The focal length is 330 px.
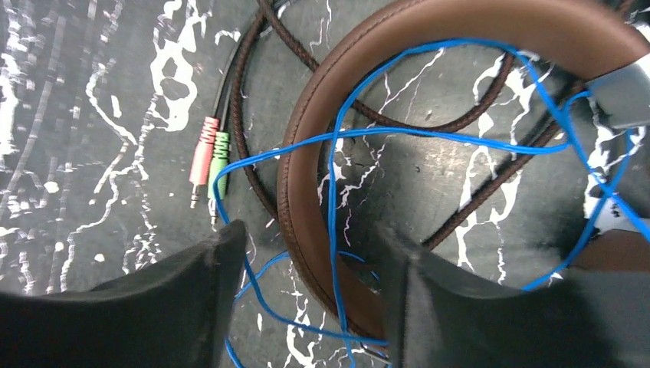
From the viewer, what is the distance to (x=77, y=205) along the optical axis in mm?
190

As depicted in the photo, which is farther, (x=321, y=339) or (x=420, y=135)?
(x=321, y=339)

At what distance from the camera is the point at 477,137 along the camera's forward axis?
152 millimetres

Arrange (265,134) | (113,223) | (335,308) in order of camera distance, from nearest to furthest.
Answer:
(335,308) → (265,134) → (113,223)

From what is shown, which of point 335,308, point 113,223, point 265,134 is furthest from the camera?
point 113,223

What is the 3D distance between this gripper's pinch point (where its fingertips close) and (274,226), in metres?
0.031

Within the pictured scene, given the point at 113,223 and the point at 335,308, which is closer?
the point at 335,308

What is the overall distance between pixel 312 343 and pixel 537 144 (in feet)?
0.499

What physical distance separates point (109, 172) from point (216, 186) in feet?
0.218

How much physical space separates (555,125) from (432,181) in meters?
0.058

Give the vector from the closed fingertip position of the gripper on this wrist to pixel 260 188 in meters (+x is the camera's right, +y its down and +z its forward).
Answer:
(-0.026, -0.017, 0.021)

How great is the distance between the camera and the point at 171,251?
0.611ft

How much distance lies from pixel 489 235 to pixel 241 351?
0.123 meters

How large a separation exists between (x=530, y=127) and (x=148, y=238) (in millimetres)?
204

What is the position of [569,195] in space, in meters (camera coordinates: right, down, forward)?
(0.112, 0.003, 0.151)

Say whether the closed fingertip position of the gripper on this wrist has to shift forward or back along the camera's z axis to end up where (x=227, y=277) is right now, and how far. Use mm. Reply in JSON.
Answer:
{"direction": "back", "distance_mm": 63}

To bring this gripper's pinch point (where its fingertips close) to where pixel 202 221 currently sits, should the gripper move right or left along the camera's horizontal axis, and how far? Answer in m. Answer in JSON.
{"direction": "left", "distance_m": 0.059}

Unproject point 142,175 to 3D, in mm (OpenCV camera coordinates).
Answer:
(-100, -7, 180)

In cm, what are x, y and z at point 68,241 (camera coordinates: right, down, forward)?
(-15.3, 3.2, 19.5)

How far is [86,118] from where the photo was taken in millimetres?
179

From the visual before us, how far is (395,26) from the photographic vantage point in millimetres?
122

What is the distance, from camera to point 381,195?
164mm

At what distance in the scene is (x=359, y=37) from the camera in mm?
125

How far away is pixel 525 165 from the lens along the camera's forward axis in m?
0.152

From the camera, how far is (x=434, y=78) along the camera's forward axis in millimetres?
150

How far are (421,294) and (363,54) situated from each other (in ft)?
0.315

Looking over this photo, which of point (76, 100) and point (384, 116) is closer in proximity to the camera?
point (384, 116)
